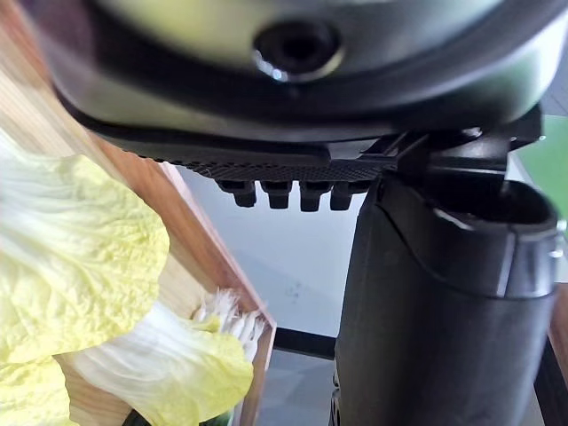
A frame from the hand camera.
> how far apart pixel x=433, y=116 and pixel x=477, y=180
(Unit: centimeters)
Approximately 1.6cm
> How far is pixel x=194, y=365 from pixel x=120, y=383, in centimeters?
Approximately 5.5cm
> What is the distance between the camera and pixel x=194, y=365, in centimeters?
Approximately 23.4cm
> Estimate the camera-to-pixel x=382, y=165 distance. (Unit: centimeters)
Approximately 7.0cm
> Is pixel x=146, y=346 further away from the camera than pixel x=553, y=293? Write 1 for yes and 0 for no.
1
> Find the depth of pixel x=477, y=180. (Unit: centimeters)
Approximately 5.1cm
